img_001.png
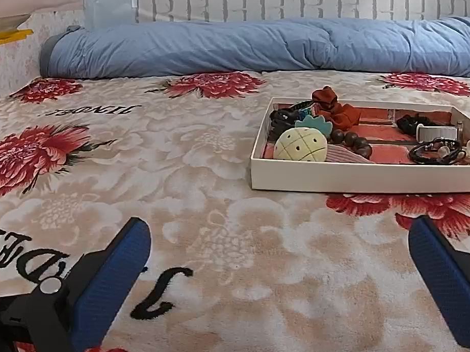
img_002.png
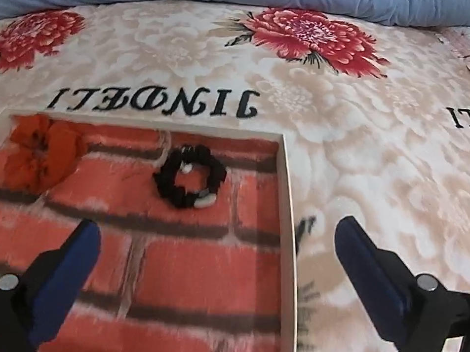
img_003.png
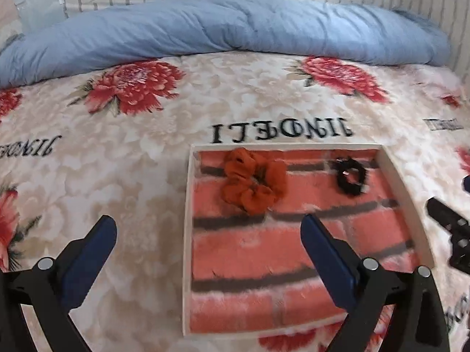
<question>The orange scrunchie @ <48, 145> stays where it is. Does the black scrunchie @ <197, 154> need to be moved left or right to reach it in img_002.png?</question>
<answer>left</answer>
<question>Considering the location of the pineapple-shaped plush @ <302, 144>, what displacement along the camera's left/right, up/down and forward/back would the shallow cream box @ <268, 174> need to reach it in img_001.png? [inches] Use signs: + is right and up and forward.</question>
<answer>[1.4, 1.1, 0.6]</answer>
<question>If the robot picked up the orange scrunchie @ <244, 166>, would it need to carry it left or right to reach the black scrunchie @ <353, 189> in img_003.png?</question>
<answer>right</answer>
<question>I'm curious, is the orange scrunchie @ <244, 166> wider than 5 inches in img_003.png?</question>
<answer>no</answer>
